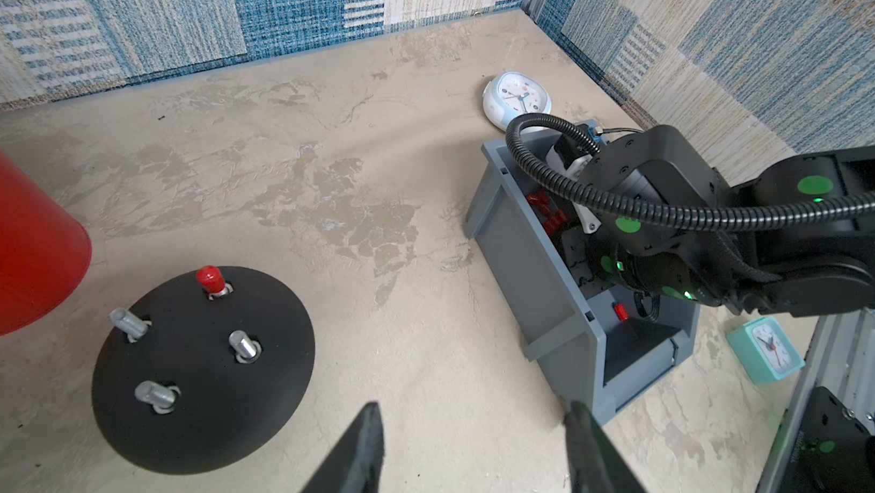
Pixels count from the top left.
The lateral correction needed for the grey bin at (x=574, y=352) is to the right.
Depth-wise, along the approach, the grey bin lies in front of the fingers by 15.9 centimeters.
